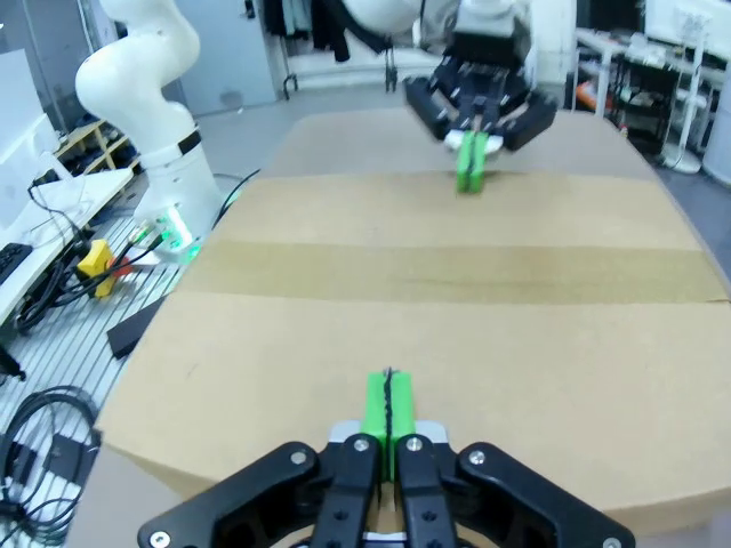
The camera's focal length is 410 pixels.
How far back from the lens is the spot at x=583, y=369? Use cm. About 16.5 cm.
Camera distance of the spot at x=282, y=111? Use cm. About 335.2 cm.
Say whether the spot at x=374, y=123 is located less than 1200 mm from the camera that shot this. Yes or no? Yes.
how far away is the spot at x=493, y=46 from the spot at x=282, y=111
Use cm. About 347.2 cm.
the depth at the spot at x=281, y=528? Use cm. About 9.7 cm.
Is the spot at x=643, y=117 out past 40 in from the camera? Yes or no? Yes.
